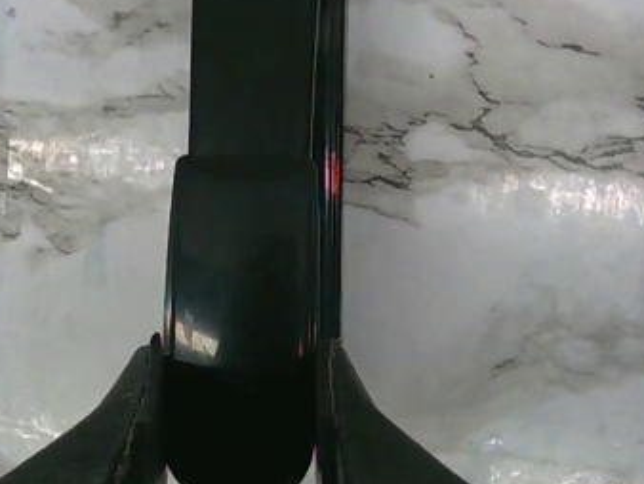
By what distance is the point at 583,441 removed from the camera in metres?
0.184

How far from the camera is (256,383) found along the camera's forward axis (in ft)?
0.431

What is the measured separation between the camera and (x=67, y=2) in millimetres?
184

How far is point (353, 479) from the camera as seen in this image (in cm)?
8.2

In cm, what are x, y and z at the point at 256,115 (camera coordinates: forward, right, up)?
(13.5, -1.2, 2.3)

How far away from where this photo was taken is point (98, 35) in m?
0.184

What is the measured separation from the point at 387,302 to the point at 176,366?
0.225 ft

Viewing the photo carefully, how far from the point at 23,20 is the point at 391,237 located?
0.107 meters

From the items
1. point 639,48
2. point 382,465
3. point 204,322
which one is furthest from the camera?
point 639,48

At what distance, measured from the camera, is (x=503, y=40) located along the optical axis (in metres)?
0.175

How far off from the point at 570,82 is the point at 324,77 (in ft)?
0.215

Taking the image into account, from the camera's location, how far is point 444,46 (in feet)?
0.580

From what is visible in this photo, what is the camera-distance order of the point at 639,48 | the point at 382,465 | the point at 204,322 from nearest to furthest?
the point at 382,465 < the point at 204,322 < the point at 639,48

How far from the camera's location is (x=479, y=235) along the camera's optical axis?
181mm

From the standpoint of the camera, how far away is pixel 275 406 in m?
0.132

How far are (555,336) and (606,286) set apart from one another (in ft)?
0.054

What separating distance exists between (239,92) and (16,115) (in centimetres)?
8.2

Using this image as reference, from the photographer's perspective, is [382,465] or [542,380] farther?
[542,380]

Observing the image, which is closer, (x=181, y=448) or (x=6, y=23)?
(x=181, y=448)

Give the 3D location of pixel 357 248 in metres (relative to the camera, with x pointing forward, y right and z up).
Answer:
(0.184, 0.008, -0.002)

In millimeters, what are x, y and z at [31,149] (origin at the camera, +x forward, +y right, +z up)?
(188, -75, 24)

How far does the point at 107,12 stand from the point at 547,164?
4.42 inches

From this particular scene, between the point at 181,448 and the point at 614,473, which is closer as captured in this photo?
the point at 181,448
